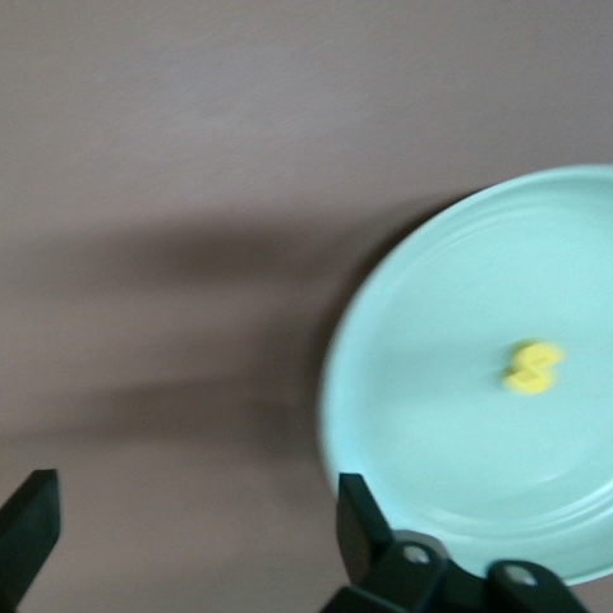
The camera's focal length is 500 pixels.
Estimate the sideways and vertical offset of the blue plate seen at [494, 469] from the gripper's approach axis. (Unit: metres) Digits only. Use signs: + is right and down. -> 0.141, 0.030
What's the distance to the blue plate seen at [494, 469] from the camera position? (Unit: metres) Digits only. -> 0.244
